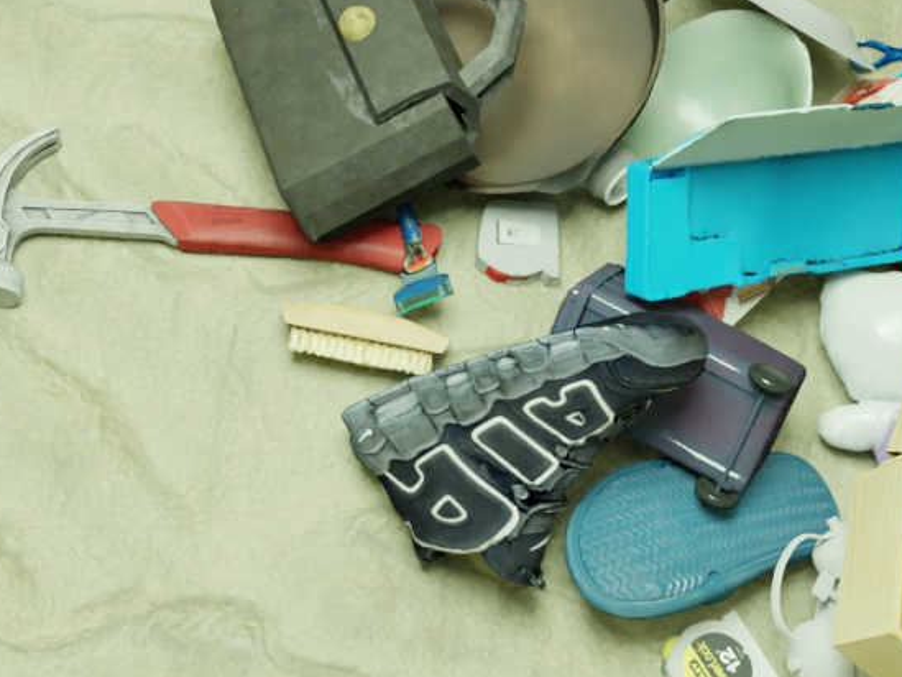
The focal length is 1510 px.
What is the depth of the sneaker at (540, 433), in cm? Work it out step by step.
Edge pixels: (355, 458), (707, 345)
True size parallel to the image plane ≈ 22.9 cm
Size in the image = √((707 − 355)² + (458 − 345)²) = 370 px
Distance from the camera = focal length × true size / size in the image = 1510 × 22.9 / 370 = 93.5 cm
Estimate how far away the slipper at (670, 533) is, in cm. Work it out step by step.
Edge pixels: (566, 563), (828, 488)
True size parallel to the image plane ≈ 18.1 cm
Size in the image = √((828 − 566)² + (563 − 488)²) = 273 px
Distance from the camera = focal length × true size / size in the image = 1510 × 18.1 / 273 = 100.1 cm
